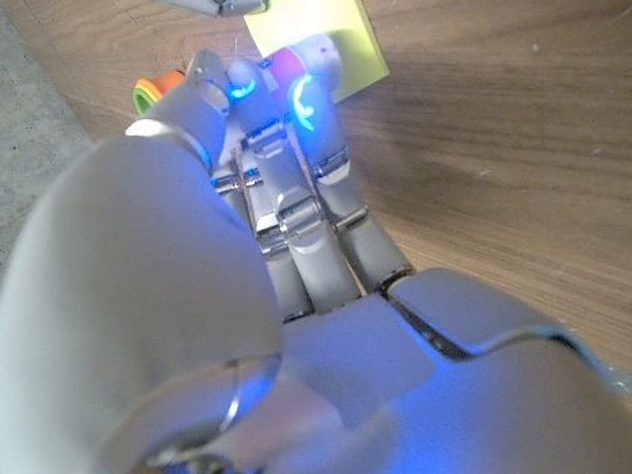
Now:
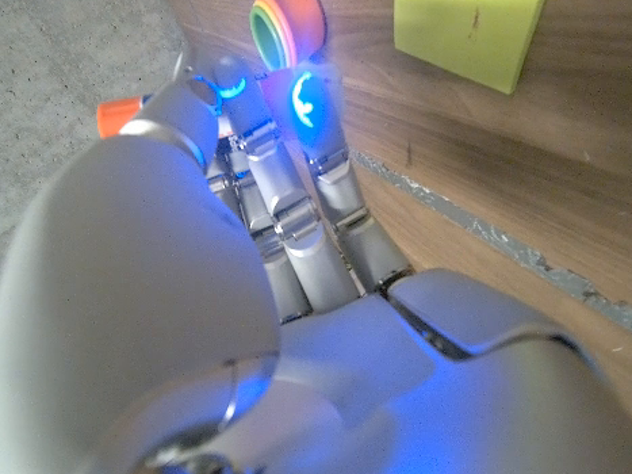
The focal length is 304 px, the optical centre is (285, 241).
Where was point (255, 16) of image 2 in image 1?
[137, 95]
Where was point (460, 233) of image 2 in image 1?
hidden
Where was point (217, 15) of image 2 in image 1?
[102, 89]
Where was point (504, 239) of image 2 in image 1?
hidden
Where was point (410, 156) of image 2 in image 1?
hidden
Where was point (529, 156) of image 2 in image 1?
hidden
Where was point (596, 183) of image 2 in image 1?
[384, 202]
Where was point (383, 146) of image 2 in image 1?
hidden
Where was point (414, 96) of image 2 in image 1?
hidden
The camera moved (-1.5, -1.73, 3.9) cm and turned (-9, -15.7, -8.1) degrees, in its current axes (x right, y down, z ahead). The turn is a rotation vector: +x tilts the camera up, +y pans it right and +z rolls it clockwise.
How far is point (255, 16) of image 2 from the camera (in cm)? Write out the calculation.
Same point in image 1: (137, 95)
Lens distortion: small, but non-square pixels can throw off triangulation
Depth ≈ 25.0 cm
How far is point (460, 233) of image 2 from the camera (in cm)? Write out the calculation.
Same point in image 1: hidden, so can't triangulate
Depth ≈ 24.1 cm
